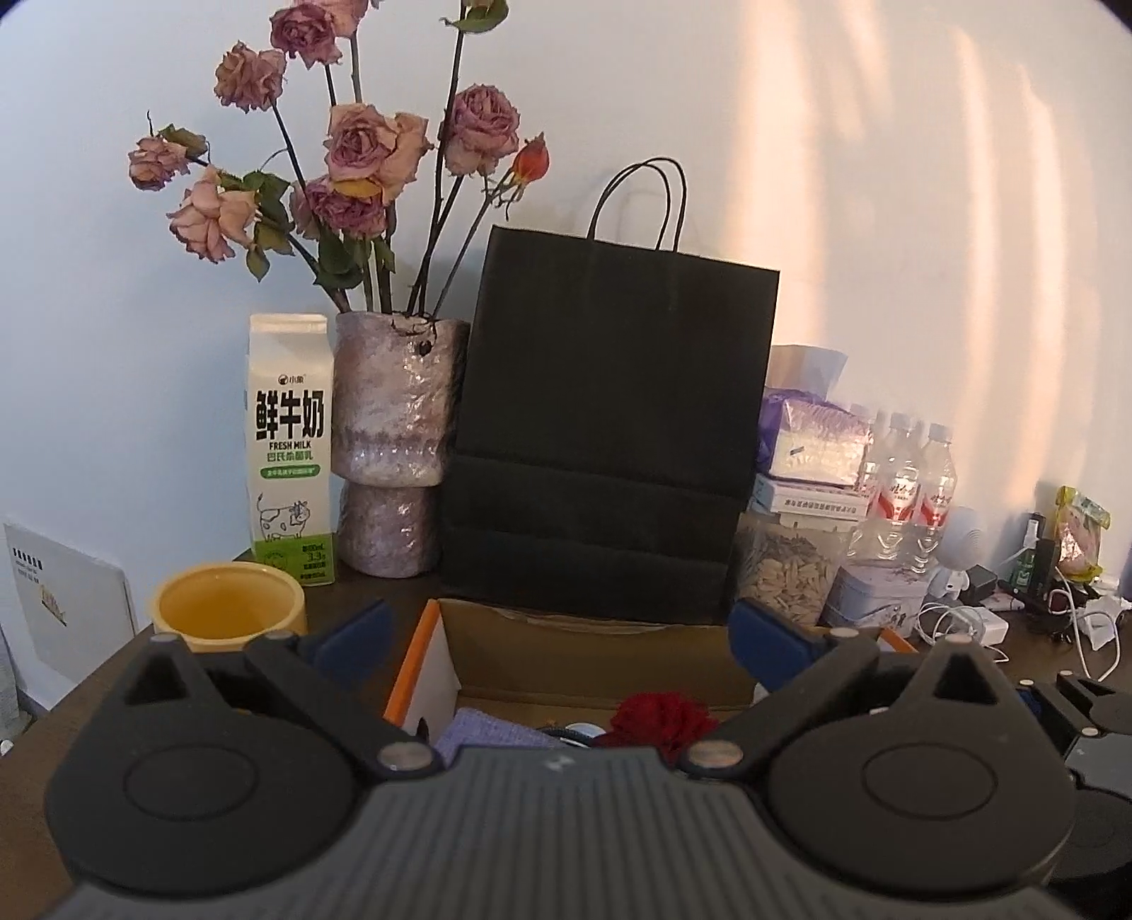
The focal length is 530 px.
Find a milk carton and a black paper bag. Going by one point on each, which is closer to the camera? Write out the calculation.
Milk carton: pixel (289, 349), depth: about 38.2 cm
Black paper bag: pixel (599, 480), depth: about 45.3 cm
Depths: 38.2 < 45.3
Closer to the camera: milk carton
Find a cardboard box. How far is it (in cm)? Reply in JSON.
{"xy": [524, 669], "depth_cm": 32.5}
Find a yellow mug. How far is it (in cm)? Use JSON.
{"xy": [218, 605], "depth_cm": 27.8}
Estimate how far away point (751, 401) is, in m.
0.43
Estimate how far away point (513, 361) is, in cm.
43.5
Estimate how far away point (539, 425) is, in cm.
44.6
